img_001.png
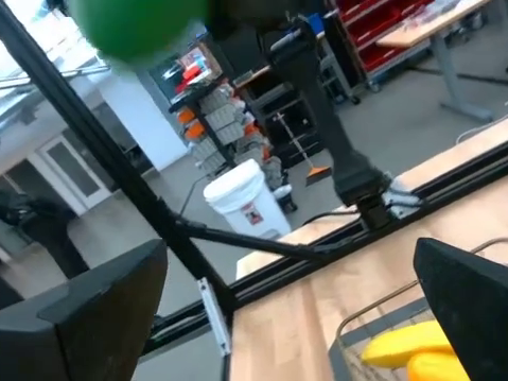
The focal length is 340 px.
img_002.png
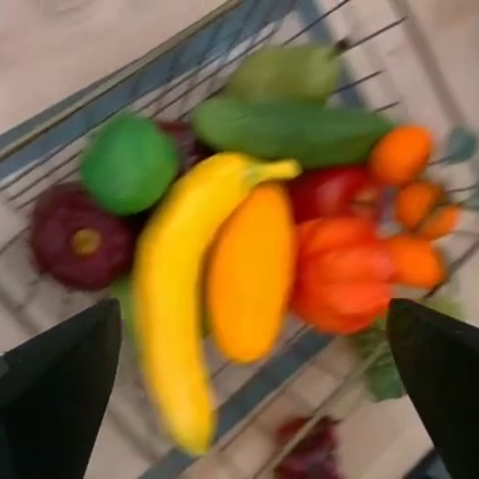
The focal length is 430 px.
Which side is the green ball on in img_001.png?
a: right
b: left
b: left

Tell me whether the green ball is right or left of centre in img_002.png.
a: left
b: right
a: left

